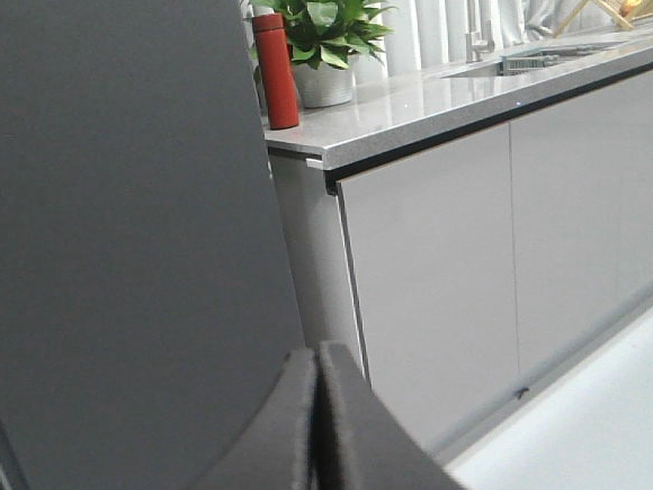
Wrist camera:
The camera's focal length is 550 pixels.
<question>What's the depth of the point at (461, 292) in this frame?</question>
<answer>48.2 in</answer>
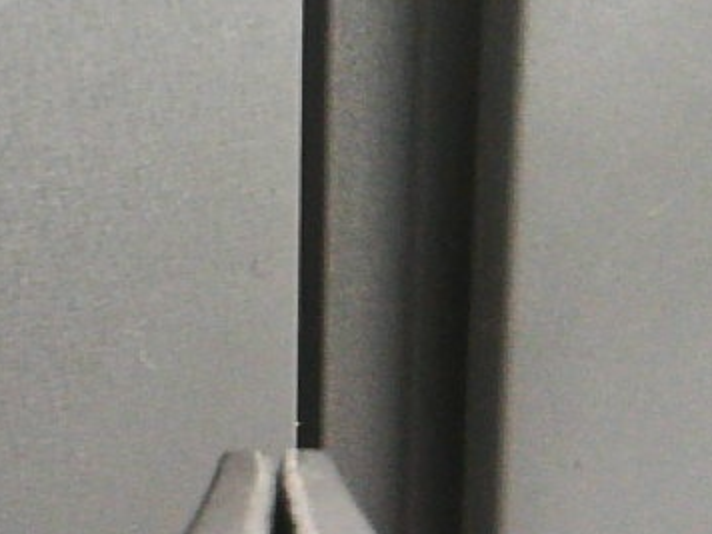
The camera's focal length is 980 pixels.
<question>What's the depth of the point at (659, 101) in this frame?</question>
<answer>9.0 in</answer>
